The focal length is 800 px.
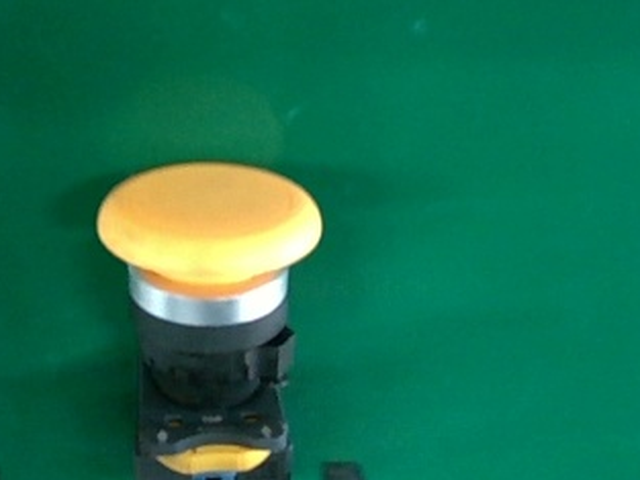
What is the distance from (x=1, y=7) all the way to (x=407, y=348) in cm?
10.9

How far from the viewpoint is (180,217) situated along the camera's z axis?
13.8 cm

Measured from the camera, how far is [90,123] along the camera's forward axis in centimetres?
14.3

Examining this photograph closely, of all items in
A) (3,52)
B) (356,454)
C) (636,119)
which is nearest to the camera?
(3,52)

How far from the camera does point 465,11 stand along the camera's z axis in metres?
0.149

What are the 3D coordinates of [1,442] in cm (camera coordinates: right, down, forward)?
(-7.0, 4.5, 16.9)

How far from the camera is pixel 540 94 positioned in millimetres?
159

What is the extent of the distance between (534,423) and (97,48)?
0.130m

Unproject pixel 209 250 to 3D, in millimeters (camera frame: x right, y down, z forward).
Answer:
(-19, 2, 133)

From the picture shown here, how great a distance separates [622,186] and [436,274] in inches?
1.65

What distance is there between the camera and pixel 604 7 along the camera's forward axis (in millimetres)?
154

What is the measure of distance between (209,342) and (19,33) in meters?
0.065

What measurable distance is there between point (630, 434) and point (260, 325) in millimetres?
105

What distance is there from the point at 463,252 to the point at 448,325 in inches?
0.69

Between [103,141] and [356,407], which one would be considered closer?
[103,141]

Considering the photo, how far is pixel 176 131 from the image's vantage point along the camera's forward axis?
0.147 metres

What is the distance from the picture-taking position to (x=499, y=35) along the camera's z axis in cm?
15.2

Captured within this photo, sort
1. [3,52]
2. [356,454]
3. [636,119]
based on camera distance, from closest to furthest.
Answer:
[3,52]
[636,119]
[356,454]

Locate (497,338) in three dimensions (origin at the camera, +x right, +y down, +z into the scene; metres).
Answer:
(0.038, 0.021, 0.182)

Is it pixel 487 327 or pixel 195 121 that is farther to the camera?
pixel 487 327

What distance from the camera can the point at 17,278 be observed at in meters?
0.154

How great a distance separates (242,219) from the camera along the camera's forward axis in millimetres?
139

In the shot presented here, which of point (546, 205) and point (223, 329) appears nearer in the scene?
point (223, 329)
